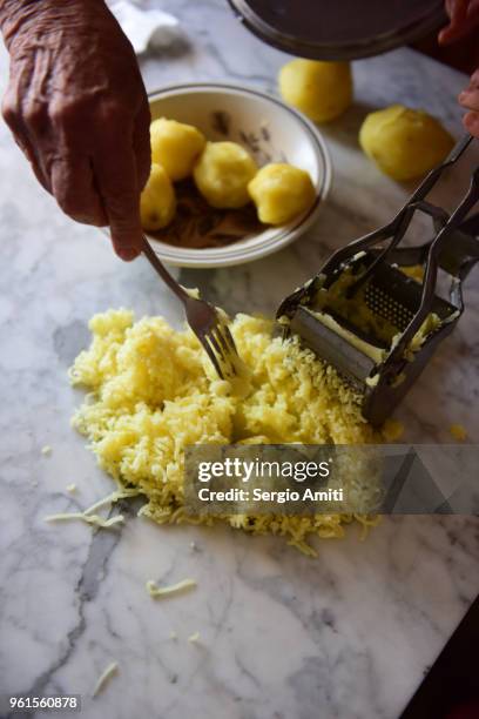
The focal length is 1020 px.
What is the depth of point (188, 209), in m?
0.94
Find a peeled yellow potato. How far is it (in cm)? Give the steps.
Location: (404, 141)
Edge pixels: (359, 132), (449, 150)
Span in pixels = sqrt((449 - 359)**2 + (150 - 132)**2) = 92 px
True span ~ 8.4 cm
Distance from the camera = focal length * true span / span in pixels = 1020 * 8.4 / 92 = 93.1 cm
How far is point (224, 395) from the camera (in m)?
0.81
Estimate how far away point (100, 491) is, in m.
0.80
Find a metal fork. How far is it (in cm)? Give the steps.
Location: (201, 321)
Edge pixels: (143, 236), (236, 373)
Span in pixels = sqrt((236 - 143)**2 + (373 - 236)**2) = 166 px
True span ~ 13.1 cm
Distance from the camera = focal length * true span / span in pixels = 1020 * 13.1 / 166 = 80.5 cm
